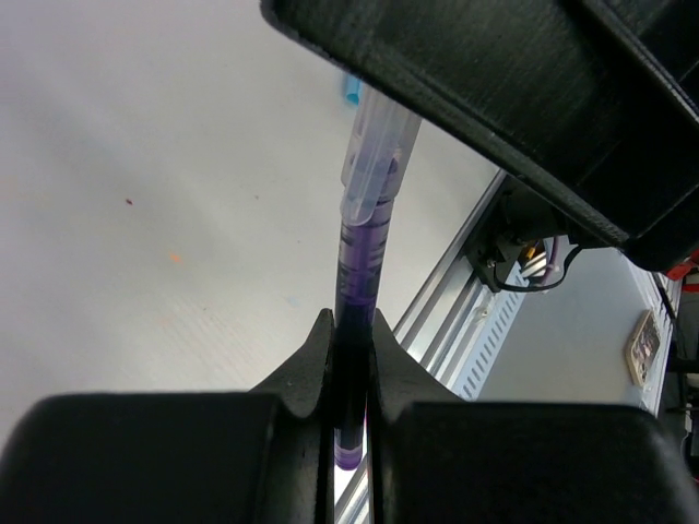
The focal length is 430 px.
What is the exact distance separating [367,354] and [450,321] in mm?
320

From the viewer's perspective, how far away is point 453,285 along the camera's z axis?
430mm

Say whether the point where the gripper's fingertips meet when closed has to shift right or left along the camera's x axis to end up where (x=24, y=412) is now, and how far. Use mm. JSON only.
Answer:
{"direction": "left", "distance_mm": 25}

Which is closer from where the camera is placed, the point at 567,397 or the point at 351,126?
the point at 351,126

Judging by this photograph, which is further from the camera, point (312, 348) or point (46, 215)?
point (46, 215)

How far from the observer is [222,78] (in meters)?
0.293

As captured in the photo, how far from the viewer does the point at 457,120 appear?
0.067 meters

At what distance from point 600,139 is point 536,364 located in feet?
1.620

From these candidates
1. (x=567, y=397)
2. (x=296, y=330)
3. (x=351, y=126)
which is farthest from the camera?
(x=567, y=397)

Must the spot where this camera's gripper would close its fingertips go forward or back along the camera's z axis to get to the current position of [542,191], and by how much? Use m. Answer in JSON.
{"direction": "back", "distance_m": 0.071}

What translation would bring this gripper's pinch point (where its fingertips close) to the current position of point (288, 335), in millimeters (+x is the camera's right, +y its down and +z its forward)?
(-46, 32, 156)

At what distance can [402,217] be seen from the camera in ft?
1.292

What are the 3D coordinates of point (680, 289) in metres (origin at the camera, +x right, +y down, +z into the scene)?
(0.735, 0.058, 0.957)

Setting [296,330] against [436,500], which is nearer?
[436,500]

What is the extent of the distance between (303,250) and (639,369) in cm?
66.6

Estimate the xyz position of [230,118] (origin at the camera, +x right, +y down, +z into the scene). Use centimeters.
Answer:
(-8.6, -10.0, 29.4)

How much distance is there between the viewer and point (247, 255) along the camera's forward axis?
291mm

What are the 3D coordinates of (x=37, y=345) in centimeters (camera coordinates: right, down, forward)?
(-15.9, 4.1, 21.2)

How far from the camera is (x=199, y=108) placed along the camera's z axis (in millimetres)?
280

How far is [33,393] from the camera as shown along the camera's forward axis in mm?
209

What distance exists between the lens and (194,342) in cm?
26.2

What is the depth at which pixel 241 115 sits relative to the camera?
0.300m

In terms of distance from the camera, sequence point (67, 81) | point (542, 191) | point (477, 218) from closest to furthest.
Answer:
point (542, 191) < point (67, 81) < point (477, 218)

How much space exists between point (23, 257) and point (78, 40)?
0.410 ft

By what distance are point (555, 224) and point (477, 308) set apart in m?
0.119

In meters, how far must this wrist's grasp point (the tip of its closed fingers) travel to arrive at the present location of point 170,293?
0.153

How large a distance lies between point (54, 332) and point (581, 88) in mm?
250
